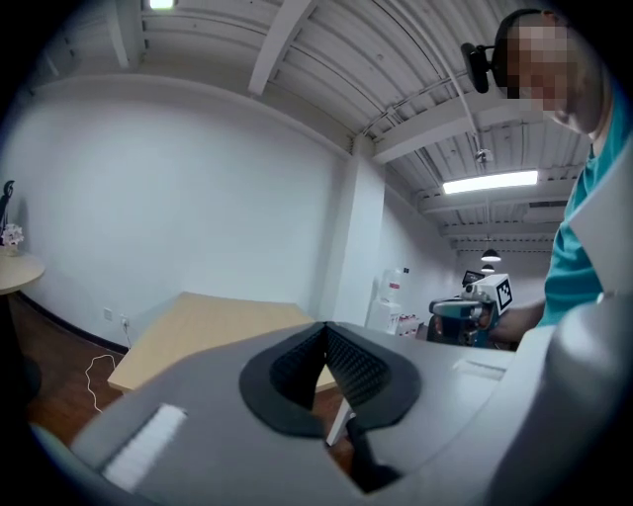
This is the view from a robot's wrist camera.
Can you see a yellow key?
No
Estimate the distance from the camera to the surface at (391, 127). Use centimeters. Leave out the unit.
137
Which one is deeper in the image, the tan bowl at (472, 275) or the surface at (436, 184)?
No tan bowl in view
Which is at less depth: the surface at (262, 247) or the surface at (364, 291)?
surface at (262, 247)
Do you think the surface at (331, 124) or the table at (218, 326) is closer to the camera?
table at (218, 326)
